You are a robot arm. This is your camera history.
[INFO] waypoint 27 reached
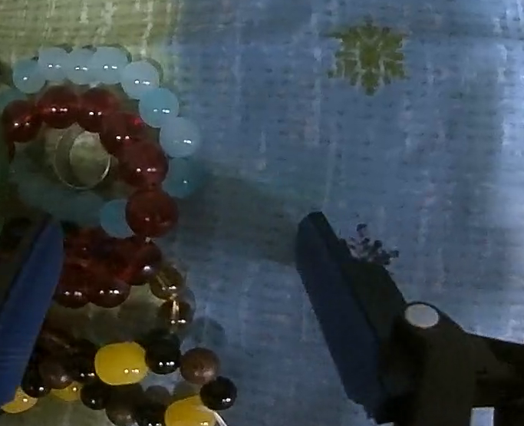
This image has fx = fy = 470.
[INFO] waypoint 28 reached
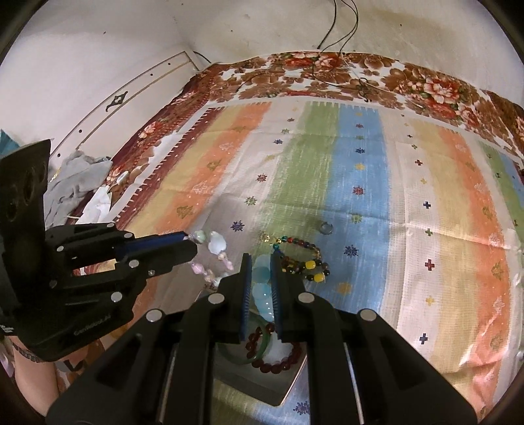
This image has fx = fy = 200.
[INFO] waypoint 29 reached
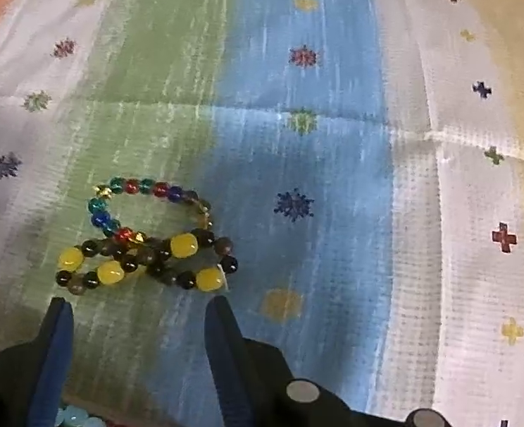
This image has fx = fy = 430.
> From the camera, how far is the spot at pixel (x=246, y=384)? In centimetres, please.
Around 8.6 cm.
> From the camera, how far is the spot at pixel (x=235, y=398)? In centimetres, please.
The camera is 8.7 cm from the spot at pixel (x=235, y=398).
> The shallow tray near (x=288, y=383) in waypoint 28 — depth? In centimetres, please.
18.1 cm or so.
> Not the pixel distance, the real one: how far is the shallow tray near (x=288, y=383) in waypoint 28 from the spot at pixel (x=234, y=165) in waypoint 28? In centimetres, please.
About 42.2 cm, straight-line.
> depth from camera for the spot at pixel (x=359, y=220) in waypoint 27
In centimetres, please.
Maybe 12.4 cm.
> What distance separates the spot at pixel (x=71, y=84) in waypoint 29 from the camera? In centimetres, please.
I'd estimate 28.7 cm.
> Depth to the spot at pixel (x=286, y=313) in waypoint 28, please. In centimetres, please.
Approximately 7.4 cm.
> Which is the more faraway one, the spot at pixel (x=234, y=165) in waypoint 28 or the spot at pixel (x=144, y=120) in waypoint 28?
My answer is the spot at pixel (x=144, y=120) in waypoint 28.
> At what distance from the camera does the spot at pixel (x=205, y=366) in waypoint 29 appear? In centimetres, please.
About 20.5 cm from the camera.
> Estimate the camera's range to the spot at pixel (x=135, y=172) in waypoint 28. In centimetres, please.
I'd say 54.1 cm.
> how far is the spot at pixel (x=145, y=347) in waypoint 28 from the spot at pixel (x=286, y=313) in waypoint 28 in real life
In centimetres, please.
Somewhere around 5.6 cm.
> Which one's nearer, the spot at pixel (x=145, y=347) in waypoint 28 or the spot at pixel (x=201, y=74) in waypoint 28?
The spot at pixel (x=145, y=347) in waypoint 28, I think.
